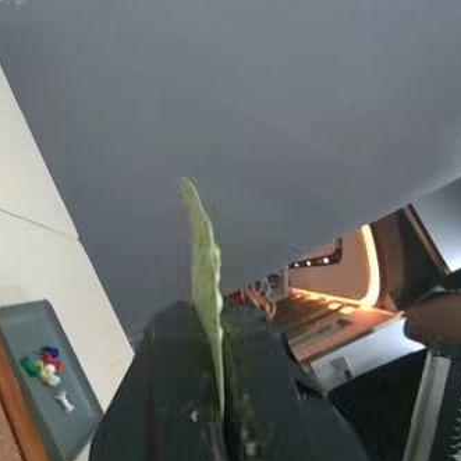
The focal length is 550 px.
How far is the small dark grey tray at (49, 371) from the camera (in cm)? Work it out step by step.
Real size ≈ 9.2 cm
Edge pixels: (22, 304), (82, 450)
Size in pixels = √((82 - 22)² + (450 - 304)²) = 158 px
Depth = focal length × real size / size in pixels = 550 × 9.2 / 158 = 32.0 cm
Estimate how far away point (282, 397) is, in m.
0.06
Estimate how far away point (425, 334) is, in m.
0.83
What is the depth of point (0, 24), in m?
0.69
